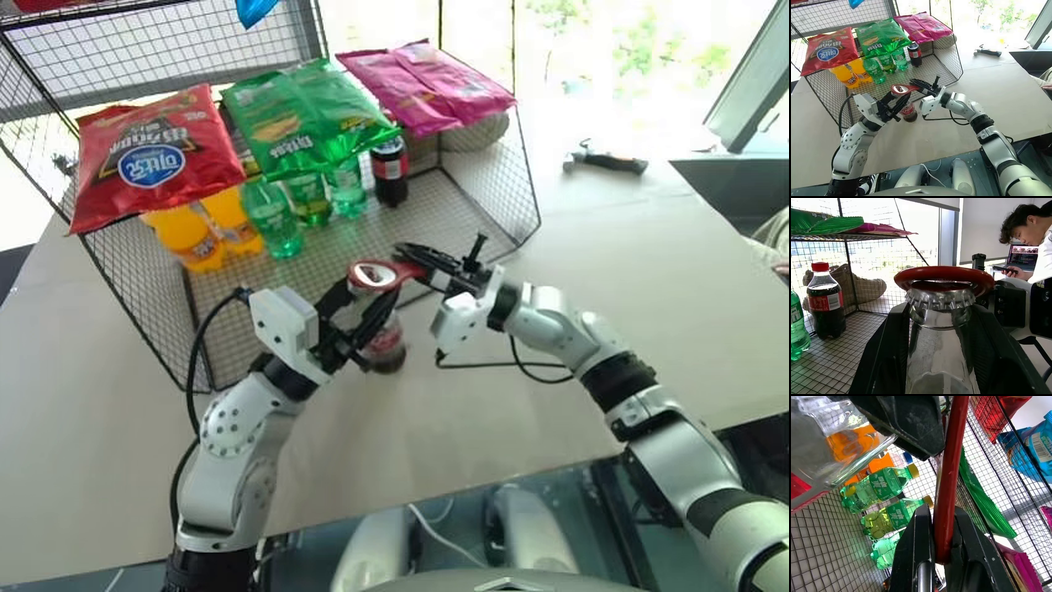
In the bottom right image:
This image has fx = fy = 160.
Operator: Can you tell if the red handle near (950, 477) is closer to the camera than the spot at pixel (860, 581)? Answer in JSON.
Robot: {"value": true}
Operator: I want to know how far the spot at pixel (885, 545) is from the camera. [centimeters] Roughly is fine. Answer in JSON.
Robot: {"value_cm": 33}
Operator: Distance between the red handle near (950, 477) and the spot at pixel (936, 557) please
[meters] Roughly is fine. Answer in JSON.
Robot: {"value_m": 0.03}
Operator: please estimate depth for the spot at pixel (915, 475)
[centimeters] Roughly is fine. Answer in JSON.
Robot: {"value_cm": 33}
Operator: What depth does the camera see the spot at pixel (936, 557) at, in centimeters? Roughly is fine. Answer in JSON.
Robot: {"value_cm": 7}
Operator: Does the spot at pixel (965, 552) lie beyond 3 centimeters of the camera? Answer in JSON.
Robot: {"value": true}
